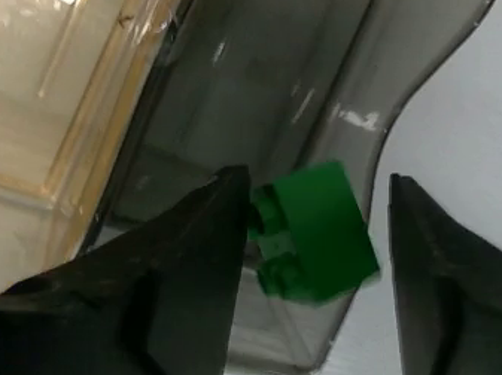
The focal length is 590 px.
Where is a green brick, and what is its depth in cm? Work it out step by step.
Position in the image: (316, 231)
Endpoints: (283, 175), (330, 301)
Size in pixels = sqrt((330 - 283)^2 + (301 - 175)^2) = 134 px
Real size ≈ 3.2 cm
Depth = focal length * real size / size in pixels = 590 * 3.2 / 134 = 14.1 cm
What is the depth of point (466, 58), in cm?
25.0
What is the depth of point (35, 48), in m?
0.192
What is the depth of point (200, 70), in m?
0.211
